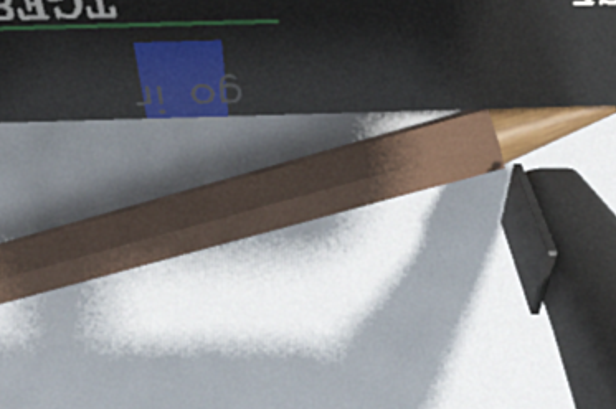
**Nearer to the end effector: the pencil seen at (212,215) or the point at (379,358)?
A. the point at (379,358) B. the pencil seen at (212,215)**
B.

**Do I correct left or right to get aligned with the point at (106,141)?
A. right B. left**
B.

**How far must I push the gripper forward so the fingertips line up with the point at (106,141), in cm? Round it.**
1 centimetre.

